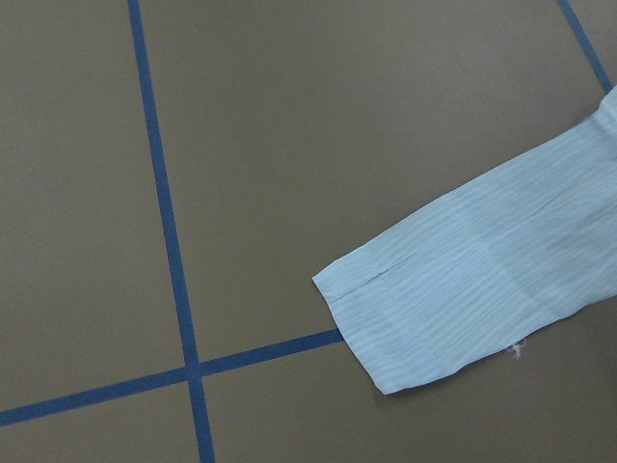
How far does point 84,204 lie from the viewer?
0.364m

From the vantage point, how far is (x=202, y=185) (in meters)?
0.370

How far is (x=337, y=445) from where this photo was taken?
0.312 m

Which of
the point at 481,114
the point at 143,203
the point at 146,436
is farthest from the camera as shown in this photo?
the point at 481,114

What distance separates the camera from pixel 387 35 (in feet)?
1.365

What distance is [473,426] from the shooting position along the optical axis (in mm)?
317

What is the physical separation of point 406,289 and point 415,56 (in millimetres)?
216

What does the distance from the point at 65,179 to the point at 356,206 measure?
241mm

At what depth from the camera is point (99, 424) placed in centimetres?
31.5

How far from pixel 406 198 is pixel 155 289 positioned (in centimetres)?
21.2

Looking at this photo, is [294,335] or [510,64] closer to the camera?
[294,335]

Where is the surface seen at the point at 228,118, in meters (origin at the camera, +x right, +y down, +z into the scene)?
(-0.069, -0.101, 0.389)

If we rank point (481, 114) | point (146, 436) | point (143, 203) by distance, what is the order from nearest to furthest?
1. point (146, 436)
2. point (143, 203)
3. point (481, 114)

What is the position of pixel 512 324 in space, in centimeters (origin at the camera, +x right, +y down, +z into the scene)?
(15.2, 6.8, 33.6)

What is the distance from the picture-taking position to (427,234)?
1.174 feet

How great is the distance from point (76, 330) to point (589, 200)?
0.418 m

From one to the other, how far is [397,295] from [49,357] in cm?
26.2

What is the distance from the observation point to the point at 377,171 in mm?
375

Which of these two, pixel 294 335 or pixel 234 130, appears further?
pixel 234 130

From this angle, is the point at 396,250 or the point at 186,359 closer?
the point at 186,359

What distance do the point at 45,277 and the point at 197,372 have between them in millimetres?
141

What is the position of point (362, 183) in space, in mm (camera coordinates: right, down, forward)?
(45, -42, 372)

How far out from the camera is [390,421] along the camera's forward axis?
1.042 ft
